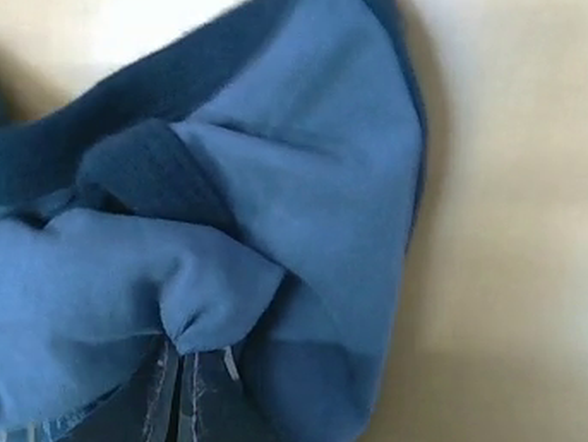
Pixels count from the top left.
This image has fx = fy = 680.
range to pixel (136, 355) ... 13.1 centimetres
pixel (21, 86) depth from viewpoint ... 15.8 centimetres
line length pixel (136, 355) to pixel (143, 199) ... 3.1 centimetres
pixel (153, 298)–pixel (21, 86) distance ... 6.8 centimetres
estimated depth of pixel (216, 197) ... 13.3 centimetres
